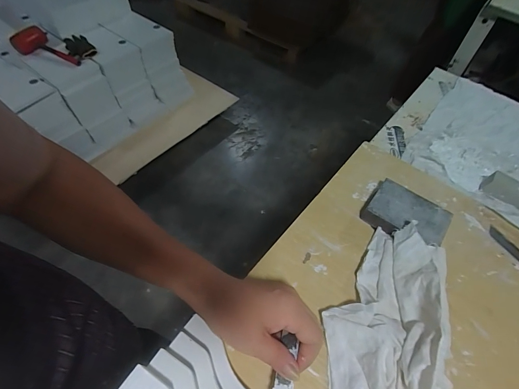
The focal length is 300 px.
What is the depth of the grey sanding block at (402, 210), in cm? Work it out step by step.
Opposite edges: (369, 196), (444, 237)
True size ≈ 11.4 cm
Apparent size = √((444 − 369)² + (237 − 196)²) = 85 px
Depth = focal length × true size / apparent size = 300 × 11.4 / 85 = 40.2 cm
